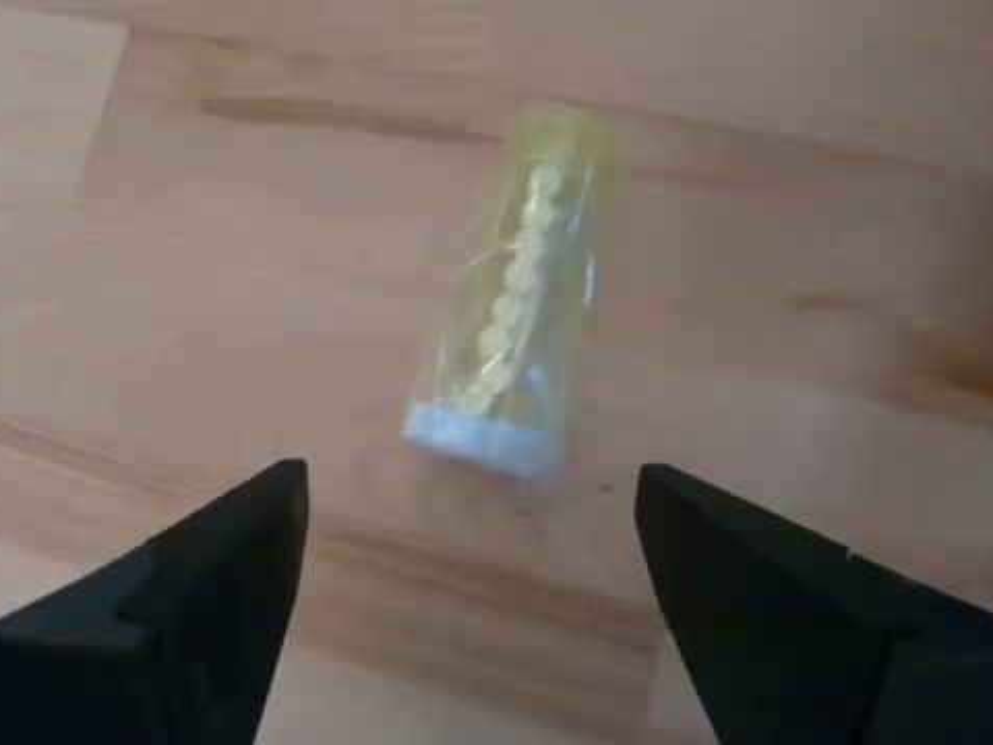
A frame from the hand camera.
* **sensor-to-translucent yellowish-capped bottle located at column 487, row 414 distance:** 5.2 inches.
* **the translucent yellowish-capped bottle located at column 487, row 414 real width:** 1.0 inches.
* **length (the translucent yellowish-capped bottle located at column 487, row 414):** 2.9 inches.
